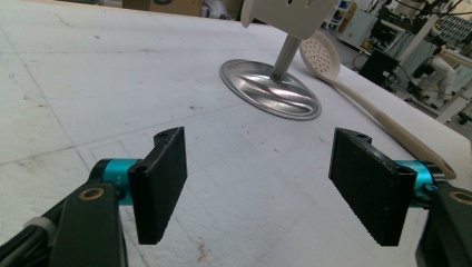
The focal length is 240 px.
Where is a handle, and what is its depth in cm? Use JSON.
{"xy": [420, 150], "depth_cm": 30.5}
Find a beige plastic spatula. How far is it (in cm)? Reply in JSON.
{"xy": [318, 52], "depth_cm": 45.9}
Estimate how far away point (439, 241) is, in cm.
6.2
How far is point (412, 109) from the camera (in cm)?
50.1
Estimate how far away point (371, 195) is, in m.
0.077
